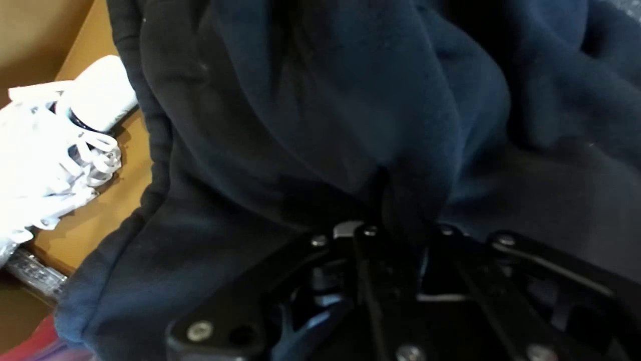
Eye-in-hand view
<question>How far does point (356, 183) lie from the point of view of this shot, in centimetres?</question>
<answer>15.5 cm</answer>
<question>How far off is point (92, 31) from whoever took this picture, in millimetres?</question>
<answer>378 mm</answer>
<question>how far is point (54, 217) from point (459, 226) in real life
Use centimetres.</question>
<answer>32.6 cm</answer>
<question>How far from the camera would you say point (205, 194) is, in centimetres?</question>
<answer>20.3 cm</answer>
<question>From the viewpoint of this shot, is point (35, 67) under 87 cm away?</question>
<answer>yes</answer>
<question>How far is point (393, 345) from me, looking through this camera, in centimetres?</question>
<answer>7.1 cm</answer>
